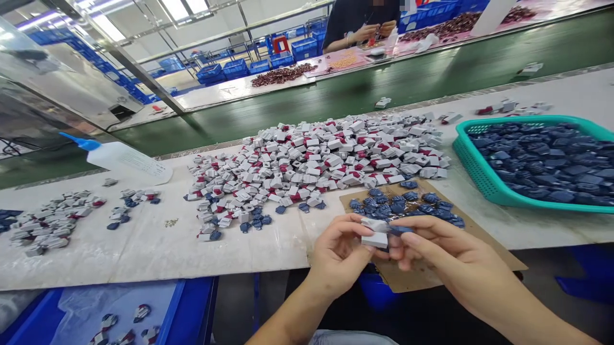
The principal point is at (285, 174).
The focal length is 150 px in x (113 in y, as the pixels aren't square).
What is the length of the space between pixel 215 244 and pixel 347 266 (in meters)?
0.235

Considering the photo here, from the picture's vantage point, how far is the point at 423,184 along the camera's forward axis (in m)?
0.270

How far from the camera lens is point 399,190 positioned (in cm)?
27.3

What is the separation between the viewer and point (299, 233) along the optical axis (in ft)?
0.861

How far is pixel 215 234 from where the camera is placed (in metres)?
0.279

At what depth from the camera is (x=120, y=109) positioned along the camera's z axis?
1072 millimetres

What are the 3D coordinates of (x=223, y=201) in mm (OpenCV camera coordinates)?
(-131, 75, 320)

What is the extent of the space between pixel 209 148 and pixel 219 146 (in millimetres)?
34

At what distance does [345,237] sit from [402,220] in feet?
0.255

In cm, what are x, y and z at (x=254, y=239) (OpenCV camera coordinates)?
(-5.7, 15.5, 27.2)

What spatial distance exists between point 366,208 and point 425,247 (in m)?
0.119

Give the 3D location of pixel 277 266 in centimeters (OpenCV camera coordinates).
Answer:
(-1.3, 19.2, 23.7)

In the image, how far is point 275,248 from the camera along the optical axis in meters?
0.254

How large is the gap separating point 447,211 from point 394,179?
0.089 m

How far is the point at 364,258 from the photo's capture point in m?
0.158

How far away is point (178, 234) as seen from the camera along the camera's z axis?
0.315 meters

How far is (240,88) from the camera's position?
2.773 ft
